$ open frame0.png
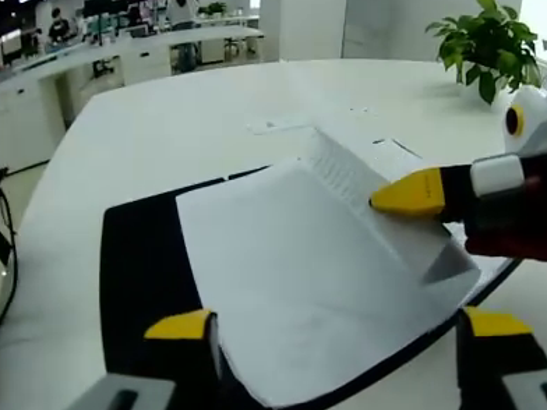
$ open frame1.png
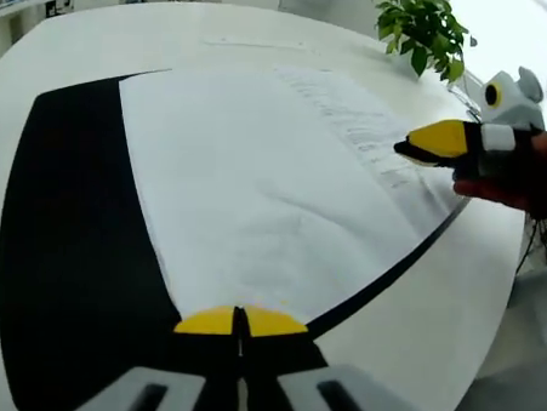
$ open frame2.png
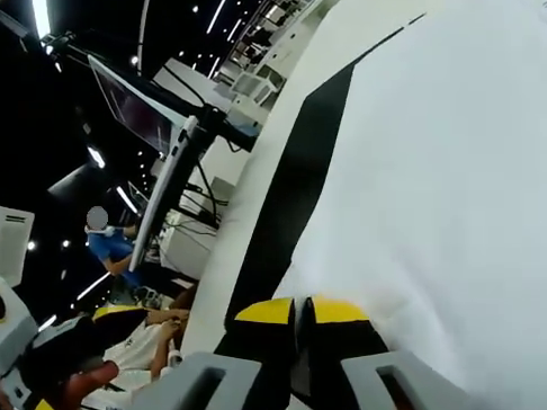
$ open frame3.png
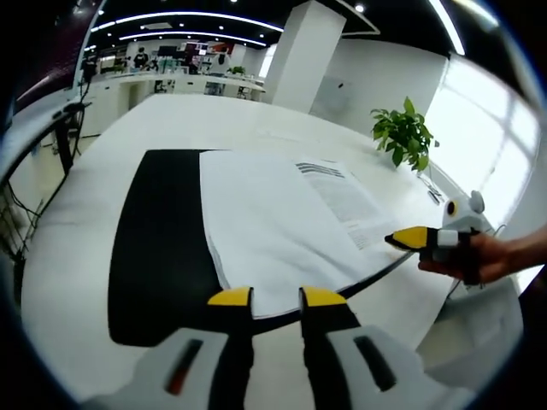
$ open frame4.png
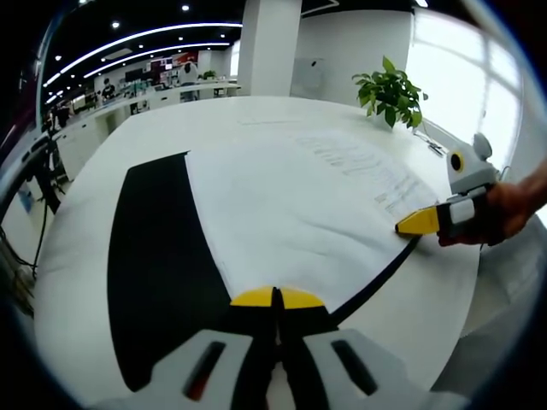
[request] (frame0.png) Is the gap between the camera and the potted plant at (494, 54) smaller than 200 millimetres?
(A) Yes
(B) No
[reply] (B)
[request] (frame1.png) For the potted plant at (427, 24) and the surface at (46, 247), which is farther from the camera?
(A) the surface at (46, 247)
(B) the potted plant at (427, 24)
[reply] (B)
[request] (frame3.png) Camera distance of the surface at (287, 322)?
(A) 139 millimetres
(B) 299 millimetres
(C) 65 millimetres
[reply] (A)
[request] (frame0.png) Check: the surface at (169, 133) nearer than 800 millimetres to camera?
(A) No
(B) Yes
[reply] (B)
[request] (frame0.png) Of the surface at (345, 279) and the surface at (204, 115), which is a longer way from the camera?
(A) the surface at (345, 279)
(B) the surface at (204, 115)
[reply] (B)
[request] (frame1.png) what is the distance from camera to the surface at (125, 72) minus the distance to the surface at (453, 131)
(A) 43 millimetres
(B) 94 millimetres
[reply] (B)
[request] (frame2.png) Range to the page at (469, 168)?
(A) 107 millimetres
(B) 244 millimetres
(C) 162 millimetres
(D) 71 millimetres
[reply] (D)
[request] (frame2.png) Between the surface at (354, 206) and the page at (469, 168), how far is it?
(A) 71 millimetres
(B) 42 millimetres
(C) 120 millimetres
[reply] (A)
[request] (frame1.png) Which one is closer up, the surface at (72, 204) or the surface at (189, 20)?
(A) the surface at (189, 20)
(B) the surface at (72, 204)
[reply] (B)
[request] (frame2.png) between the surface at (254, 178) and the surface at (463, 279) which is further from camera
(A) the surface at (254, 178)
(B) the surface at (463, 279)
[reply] (A)
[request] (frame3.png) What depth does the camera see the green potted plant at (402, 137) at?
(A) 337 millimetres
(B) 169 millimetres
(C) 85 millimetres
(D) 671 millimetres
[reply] (D)
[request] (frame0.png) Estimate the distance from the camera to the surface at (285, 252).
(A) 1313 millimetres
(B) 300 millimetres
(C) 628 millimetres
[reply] (B)
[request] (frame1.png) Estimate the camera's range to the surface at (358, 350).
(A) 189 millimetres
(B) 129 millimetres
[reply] (B)
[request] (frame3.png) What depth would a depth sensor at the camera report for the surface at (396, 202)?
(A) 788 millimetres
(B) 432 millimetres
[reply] (B)
